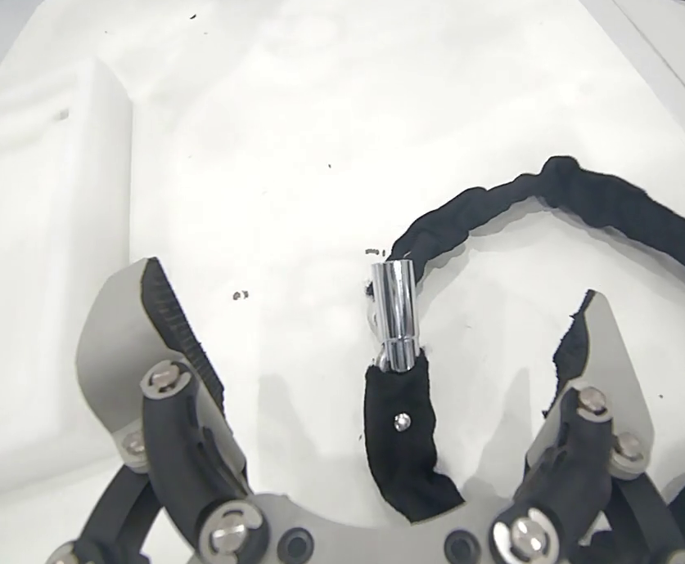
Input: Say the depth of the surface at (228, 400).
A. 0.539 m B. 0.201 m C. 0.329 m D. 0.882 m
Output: B
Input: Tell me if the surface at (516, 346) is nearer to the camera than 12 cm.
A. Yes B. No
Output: B
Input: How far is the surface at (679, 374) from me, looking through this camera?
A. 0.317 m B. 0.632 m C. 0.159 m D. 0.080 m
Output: C
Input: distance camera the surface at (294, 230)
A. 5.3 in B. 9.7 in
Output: B
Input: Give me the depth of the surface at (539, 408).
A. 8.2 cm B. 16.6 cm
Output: B
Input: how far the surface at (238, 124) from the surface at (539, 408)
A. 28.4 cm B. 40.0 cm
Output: A
